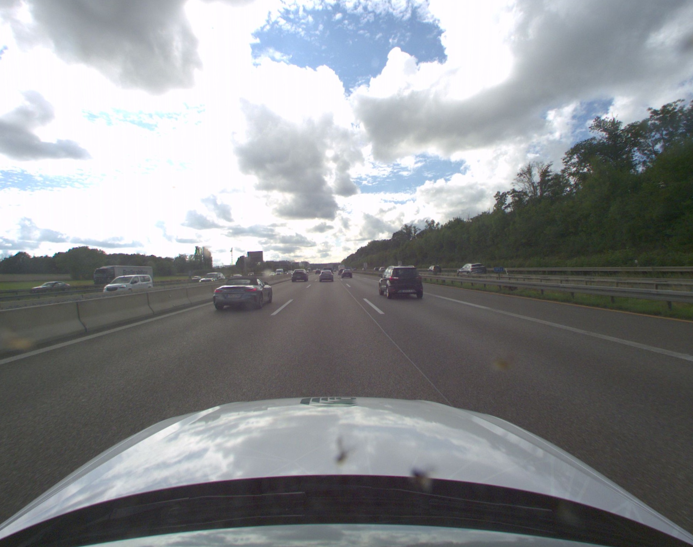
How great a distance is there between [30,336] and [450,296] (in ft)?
52.7

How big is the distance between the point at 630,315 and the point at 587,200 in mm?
32738

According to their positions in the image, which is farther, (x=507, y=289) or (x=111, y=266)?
(x=111, y=266)

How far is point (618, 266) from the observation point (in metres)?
29.0

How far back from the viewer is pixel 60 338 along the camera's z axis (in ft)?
25.5

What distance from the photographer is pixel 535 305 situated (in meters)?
13.3

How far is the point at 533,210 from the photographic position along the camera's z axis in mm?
48508

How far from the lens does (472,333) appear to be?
787 centimetres

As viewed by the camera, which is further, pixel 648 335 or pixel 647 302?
pixel 647 302

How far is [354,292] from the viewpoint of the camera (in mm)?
22185

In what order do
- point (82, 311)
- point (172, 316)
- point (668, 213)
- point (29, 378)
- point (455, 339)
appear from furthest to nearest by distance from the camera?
point (668, 213) > point (172, 316) > point (82, 311) > point (455, 339) > point (29, 378)

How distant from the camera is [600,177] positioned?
3658cm

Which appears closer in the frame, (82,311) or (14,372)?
(14,372)

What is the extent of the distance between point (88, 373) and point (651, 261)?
3408cm

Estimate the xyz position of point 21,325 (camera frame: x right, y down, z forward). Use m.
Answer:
(-7.07, 1.11, 6.97)

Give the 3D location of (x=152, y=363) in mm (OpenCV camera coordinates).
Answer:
(-3319, 1506, 5618)

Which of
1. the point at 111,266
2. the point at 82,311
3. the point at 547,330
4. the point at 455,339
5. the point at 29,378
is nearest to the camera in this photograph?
the point at 29,378

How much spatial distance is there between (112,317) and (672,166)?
38.3 meters

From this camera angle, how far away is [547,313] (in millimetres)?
10898

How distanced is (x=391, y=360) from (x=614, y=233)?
121ft

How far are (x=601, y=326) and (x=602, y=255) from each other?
91.2 feet

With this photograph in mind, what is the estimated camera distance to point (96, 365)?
5.48 meters

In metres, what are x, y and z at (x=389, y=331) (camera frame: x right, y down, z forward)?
(0.98, 1.37, 8.29)
